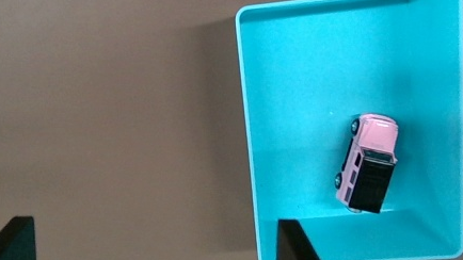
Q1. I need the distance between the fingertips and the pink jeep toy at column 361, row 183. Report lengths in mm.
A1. 443 millimeters.

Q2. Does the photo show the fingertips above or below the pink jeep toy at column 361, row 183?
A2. Below.

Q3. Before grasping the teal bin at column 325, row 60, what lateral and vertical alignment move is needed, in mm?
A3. 201 millimeters to the right and 38 millimeters up.

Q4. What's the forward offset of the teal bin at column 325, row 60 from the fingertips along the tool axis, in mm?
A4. 396 millimeters.

